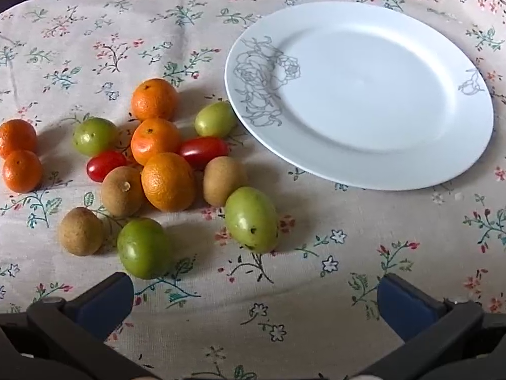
(1) Relative to the white plate at (362, 96), which way is the green fruit at (250, 212) in the photo: right or left?
A: left
B: right
Solution: A
(2) Considering only the image's vertical axis, to reach the green fruit at (250, 212), which way does the white plate at (362, 96) need to move?
A: down
B: up
Solution: A
(3) Compared with 0.07m, is the green fruit at (250, 212) wider?
A: Yes
B: No
Solution: B
